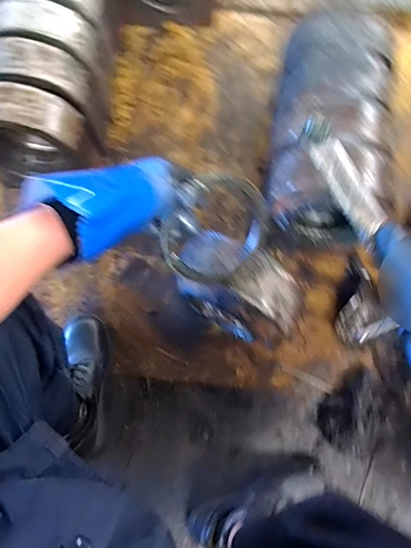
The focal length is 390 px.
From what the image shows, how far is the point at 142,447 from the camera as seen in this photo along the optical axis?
75.9 cm

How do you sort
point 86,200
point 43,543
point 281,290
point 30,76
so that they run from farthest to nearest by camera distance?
point 30,76, point 281,290, point 86,200, point 43,543

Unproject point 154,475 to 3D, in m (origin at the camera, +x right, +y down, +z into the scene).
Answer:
(-0.100, 0.394, 0.742)

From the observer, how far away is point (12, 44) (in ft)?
2.51

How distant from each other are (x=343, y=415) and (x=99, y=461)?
0.48 m

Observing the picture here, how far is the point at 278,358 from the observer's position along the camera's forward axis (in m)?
0.80

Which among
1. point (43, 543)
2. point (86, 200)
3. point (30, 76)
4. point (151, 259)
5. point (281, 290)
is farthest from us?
point (151, 259)

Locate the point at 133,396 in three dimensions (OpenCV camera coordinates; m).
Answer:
(-0.145, 0.250, 0.784)

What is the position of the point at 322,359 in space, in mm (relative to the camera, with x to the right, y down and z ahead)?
(243, 178, 790)

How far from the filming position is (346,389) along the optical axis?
0.76 meters

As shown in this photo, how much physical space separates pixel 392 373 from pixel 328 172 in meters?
0.54

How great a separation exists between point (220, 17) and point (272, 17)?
0.440ft

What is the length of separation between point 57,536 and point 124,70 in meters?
1.07

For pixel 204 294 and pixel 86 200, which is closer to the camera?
pixel 86 200

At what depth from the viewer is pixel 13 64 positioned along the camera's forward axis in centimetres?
76.1

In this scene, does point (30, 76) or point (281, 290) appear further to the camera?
point (30, 76)

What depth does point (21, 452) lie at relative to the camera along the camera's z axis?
0.41m

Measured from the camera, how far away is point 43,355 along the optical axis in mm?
461

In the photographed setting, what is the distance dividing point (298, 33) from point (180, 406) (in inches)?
30.42

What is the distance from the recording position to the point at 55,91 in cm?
77.2

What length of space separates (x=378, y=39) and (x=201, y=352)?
2.279ft

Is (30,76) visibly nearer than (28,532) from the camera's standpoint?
No

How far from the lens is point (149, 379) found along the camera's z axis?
31.28 inches
